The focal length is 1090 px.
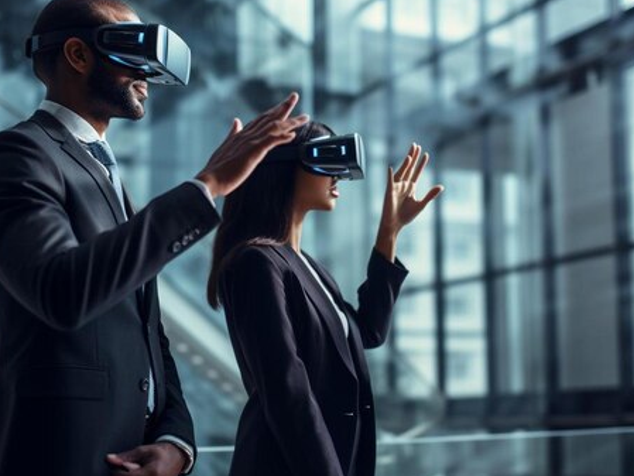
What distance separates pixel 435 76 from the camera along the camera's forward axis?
15.9 meters

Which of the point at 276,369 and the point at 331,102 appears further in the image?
the point at 331,102

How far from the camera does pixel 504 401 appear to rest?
15278 millimetres

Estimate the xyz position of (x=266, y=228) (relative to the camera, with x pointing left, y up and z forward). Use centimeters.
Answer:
(11, 2, 229)

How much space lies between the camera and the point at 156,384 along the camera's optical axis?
71.0 inches

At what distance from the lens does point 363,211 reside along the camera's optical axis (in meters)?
14.2

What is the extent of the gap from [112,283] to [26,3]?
8.40 m

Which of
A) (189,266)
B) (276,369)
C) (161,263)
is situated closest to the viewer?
(161,263)

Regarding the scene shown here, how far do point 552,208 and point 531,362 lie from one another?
217cm

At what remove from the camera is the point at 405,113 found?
15.7 meters

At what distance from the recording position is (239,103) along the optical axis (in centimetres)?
1072

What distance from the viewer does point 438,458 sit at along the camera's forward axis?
27.1 ft

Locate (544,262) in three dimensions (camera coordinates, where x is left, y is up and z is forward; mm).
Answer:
(-3165, -334, 15080)

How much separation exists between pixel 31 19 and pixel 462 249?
325 inches

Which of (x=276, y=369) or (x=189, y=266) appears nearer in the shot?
(x=276, y=369)

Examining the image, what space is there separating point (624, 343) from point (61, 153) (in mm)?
12539

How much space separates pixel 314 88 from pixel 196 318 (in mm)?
5128

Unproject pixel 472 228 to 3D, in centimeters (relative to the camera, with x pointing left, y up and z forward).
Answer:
(-226, 14, 1580)

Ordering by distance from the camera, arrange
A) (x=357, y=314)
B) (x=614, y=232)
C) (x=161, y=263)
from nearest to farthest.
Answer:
(x=161, y=263) → (x=357, y=314) → (x=614, y=232)

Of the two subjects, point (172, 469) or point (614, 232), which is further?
point (614, 232)

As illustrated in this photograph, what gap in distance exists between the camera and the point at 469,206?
16.0 meters

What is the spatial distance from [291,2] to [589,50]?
4.13 metres

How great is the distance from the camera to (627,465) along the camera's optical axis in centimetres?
721
